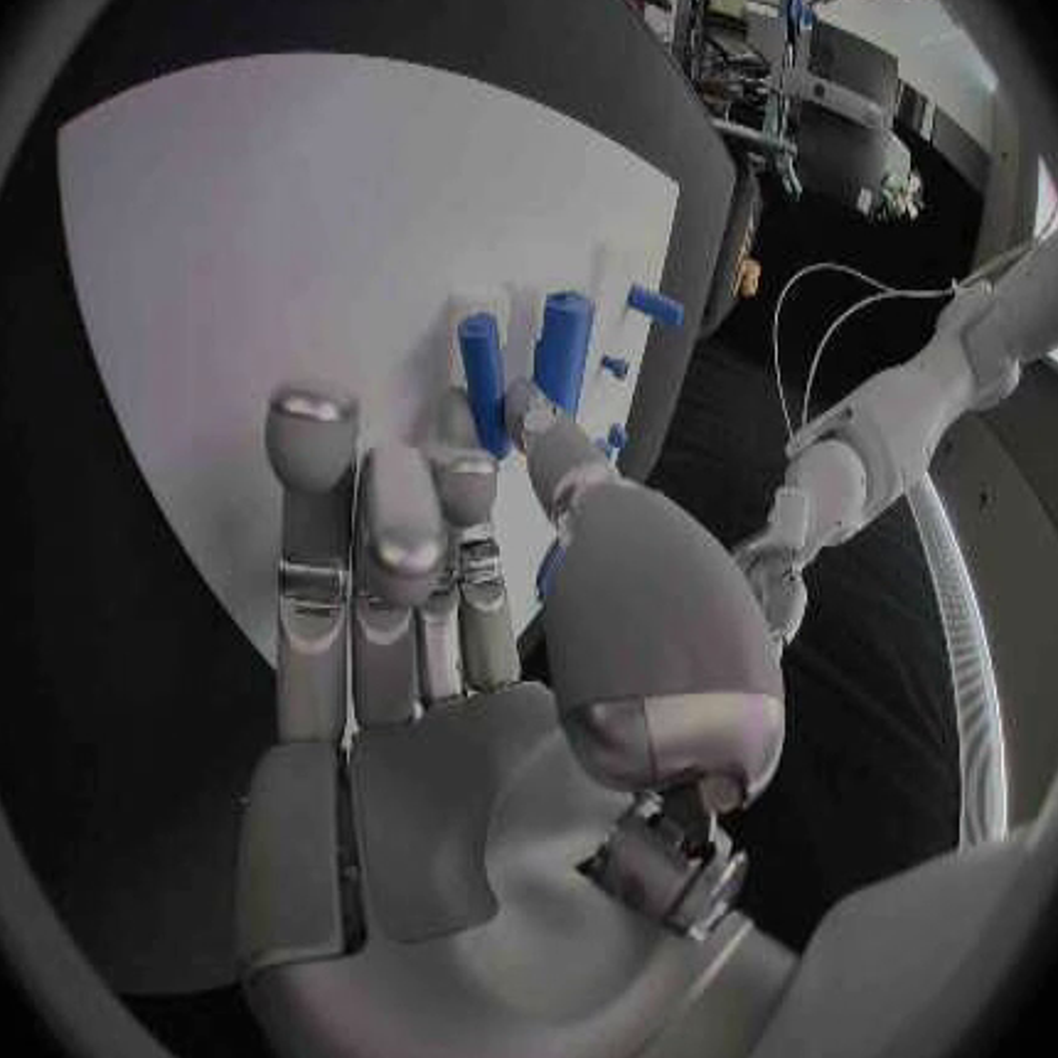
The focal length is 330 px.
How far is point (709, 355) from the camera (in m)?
2.215
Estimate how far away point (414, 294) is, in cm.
10.5
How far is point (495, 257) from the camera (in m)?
0.126
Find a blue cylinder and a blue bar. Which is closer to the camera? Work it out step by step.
Blue cylinder: at (562, 355), depth: about 14.6 cm
Blue bar: at (655, 306), depth: about 21.6 cm
Depths: 14.6 < 21.6
Answer: blue cylinder
